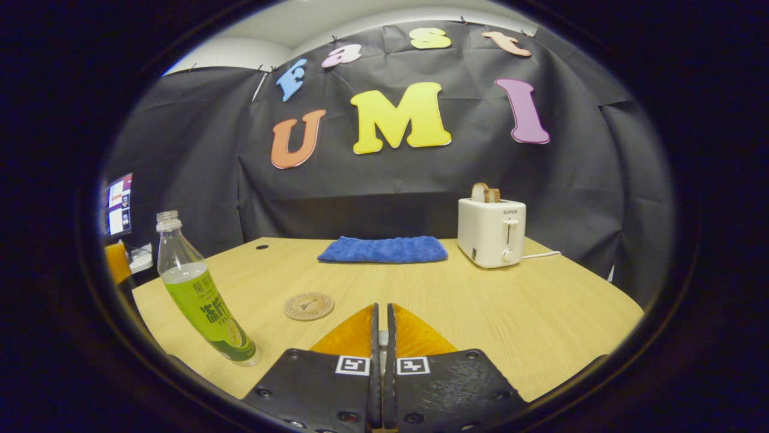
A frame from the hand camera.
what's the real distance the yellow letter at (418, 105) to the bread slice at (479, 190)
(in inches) The direct distance between the yellow letter at (418, 105) and the bread slice at (479, 190) works out to 16.7in.
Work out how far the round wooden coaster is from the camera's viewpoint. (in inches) The camera sees the round wooden coaster at a depth of 11.0in.
